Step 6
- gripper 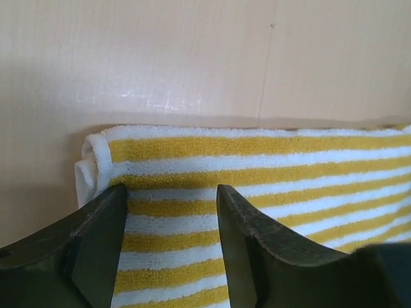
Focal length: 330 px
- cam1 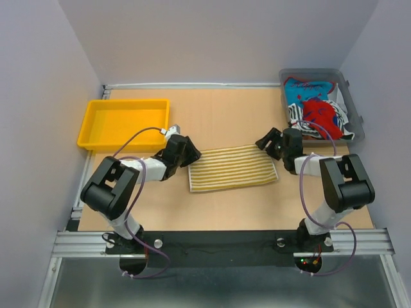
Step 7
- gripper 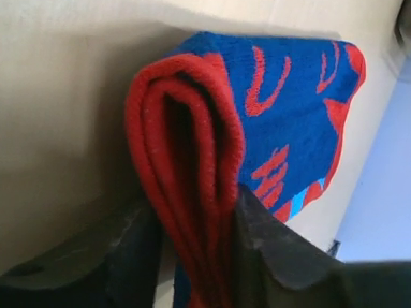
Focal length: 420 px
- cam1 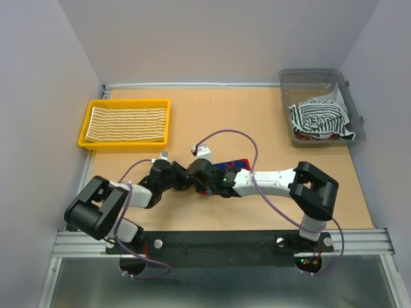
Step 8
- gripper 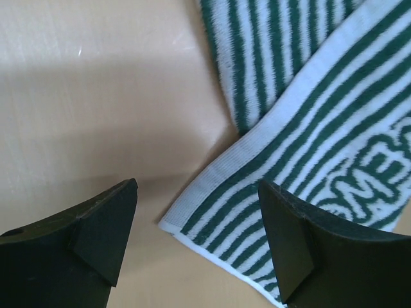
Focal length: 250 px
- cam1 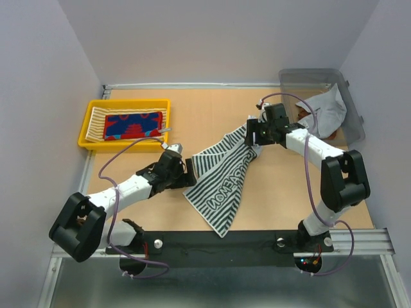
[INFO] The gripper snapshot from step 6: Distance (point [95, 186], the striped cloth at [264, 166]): 100 millimetres.
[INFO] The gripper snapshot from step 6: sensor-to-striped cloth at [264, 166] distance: 192 millimetres.
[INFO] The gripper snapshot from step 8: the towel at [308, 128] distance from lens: 186 millimetres.
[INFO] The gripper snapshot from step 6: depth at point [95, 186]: 132 millimetres.
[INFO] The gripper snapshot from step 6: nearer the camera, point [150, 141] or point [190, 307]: Point [150, 141].
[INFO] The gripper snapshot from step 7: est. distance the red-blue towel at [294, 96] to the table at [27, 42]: 153 millimetres.
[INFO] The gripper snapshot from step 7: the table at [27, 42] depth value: 94 millimetres.
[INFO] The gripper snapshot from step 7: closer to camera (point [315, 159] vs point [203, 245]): Point [203, 245].
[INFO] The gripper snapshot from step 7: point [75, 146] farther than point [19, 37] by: 28 millimetres.
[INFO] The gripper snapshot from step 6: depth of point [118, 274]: 146 millimetres.
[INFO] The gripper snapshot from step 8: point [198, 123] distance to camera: 169 millimetres.
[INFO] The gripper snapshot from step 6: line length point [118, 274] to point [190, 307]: 49 millimetres.
